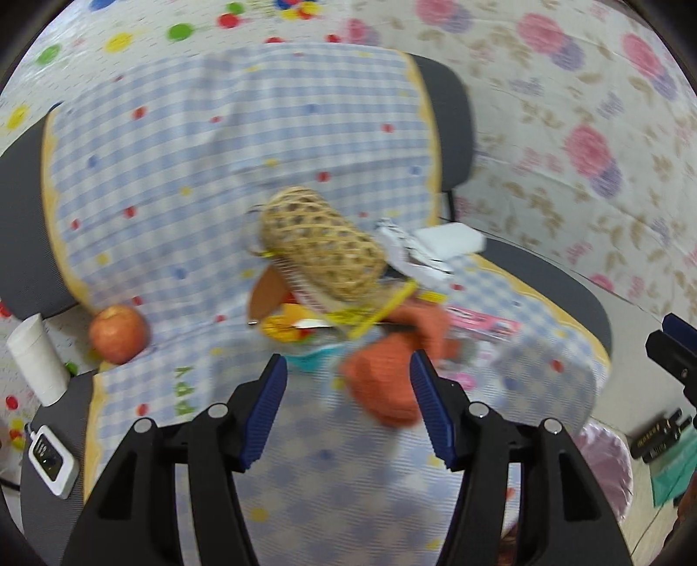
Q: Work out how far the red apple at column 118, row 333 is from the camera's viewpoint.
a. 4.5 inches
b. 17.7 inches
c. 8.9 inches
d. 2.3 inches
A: c.
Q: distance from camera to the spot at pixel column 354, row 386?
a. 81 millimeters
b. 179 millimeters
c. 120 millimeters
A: b.
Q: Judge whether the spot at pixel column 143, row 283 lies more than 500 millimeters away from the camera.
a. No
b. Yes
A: a.
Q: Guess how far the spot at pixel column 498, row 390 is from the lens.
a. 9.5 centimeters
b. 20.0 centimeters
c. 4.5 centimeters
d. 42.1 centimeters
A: b.
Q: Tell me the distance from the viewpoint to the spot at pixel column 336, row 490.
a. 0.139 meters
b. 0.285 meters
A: a.
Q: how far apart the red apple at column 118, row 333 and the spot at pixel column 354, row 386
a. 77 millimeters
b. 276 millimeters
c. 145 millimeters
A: b.
